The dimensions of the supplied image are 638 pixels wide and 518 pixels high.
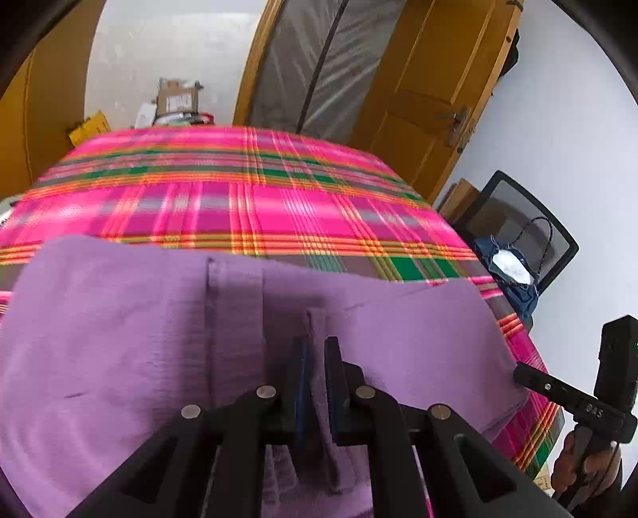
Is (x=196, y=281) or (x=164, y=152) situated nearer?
(x=196, y=281)

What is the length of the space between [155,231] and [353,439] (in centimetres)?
22.4

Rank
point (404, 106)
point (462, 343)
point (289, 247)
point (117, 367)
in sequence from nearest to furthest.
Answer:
1. point (117, 367)
2. point (462, 343)
3. point (289, 247)
4. point (404, 106)

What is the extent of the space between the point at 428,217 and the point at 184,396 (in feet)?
1.423

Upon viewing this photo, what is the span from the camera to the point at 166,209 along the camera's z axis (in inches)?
8.36

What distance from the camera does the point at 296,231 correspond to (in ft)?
0.811

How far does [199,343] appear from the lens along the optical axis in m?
0.109

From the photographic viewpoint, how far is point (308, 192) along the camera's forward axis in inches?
12.53

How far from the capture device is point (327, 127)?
151.3 centimetres

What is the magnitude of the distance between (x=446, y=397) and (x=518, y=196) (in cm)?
89.0

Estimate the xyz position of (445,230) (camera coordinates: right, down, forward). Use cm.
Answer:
(22.7, -8.7, 38.3)

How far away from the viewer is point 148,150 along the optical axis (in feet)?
0.980

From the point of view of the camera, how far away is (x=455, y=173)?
0.996 meters

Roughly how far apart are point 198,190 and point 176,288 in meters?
0.181

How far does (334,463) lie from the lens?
0.303ft

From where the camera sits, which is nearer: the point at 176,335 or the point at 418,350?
the point at 176,335

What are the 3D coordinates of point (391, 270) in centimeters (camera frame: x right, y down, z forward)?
(7.9, -1.0, 25.0)
